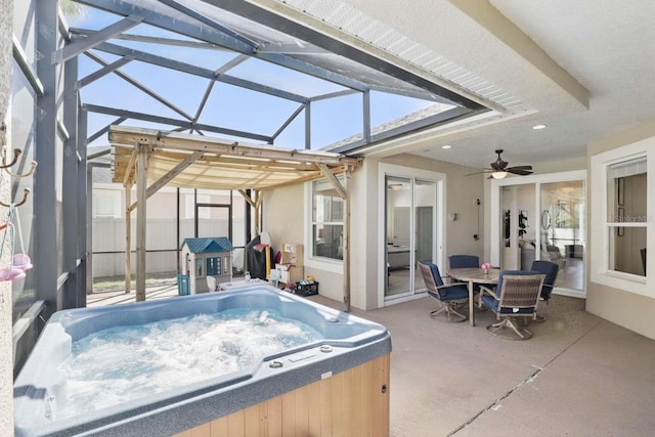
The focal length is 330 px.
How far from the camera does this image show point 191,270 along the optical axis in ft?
20.3

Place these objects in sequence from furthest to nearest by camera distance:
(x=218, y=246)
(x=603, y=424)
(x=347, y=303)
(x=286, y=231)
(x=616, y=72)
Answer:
(x=286, y=231) → (x=218, y=246) → (x=347, y=303) → (x=616, y=72) → (x=603, y=424)

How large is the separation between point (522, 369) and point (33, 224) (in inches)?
178

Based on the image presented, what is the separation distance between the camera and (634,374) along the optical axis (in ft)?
10.6

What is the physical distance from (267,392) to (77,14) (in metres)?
5.34

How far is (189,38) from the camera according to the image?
498cm

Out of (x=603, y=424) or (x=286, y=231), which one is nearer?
(x=603, y=424)

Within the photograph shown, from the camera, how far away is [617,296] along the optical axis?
4805 millimetres

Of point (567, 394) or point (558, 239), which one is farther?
point (558, 239)

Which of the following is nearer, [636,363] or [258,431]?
[258,431]

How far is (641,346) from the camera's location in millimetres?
3938

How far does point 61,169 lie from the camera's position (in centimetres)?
369

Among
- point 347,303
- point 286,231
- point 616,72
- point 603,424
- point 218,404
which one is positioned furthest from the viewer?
point 286,231

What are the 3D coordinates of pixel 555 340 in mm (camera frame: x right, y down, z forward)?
(2883, 1542, 4125)

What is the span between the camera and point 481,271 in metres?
5.25

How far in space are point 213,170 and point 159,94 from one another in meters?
2.25

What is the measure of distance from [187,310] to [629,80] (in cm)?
518

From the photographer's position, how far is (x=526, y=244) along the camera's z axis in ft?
24.2

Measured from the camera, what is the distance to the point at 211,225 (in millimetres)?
9789

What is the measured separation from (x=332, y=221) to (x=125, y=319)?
13.4 ft

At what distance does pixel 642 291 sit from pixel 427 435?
4.10 metres

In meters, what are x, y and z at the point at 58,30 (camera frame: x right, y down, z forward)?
(-2.72, -1.91, 3.30)

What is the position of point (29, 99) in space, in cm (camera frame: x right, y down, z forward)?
(-210, -84, 230)
